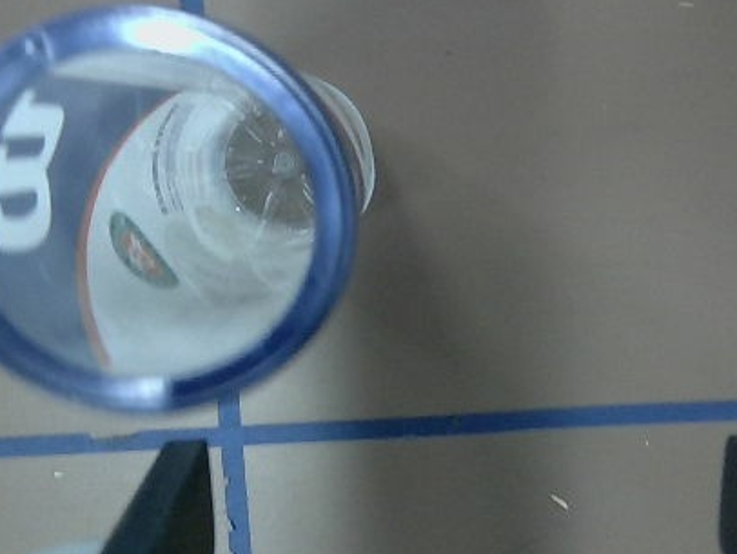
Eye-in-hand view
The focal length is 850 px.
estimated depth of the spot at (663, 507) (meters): 0.388
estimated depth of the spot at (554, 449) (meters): 0.384
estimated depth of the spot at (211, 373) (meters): 0.162
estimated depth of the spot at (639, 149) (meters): 0.356
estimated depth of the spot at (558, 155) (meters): 0.357
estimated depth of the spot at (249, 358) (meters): 0.162
